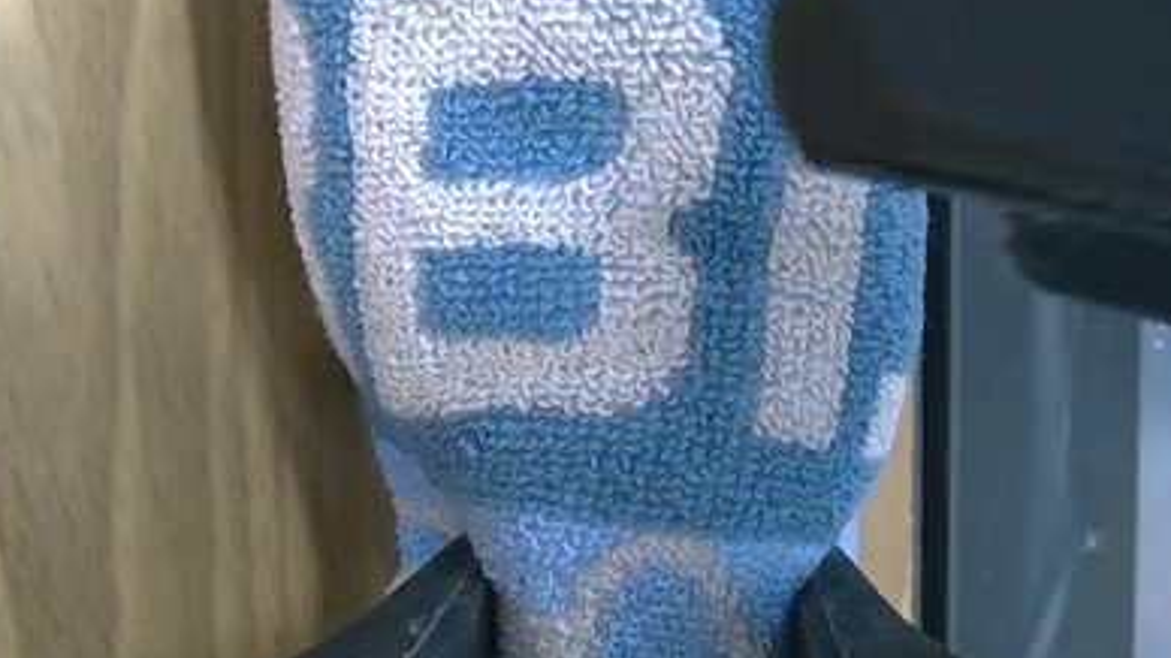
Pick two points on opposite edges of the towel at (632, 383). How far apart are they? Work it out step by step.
Actual size: about 5.3 cm
Opposite edges: (363, 400), (909, 367)
Apparent size = sqrt((909 - 363)^2 + (400 - 367)^2) = 547 px
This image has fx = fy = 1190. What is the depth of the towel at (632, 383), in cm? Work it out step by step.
Depth = focal length * actual size / apparent size = 1190 * 5.3 / 547 = 11.5 cm
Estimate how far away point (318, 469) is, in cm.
13.8
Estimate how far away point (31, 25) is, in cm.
11.0
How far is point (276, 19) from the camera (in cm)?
10.8
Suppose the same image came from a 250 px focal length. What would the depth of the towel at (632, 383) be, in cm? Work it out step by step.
Depth = focal length * actual size / apparent size = 250 * 5.3 / 547 = 2.4 cm
